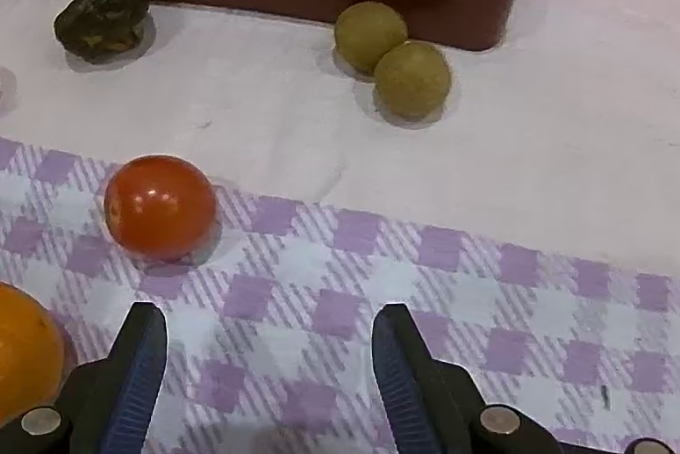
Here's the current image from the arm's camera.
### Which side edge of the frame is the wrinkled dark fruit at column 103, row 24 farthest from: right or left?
right

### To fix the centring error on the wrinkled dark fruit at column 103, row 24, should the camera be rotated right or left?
left

